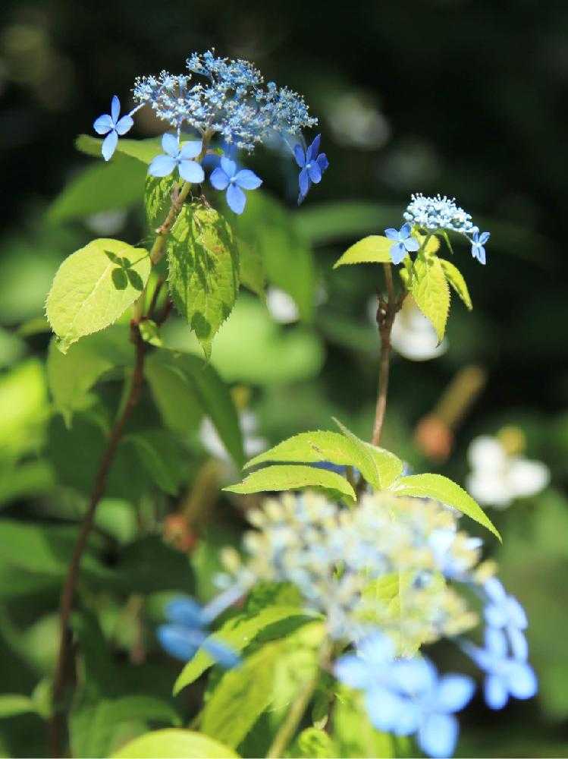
The true length of the green leaf at <202, 270>, not its pixel size, is five centimetres.
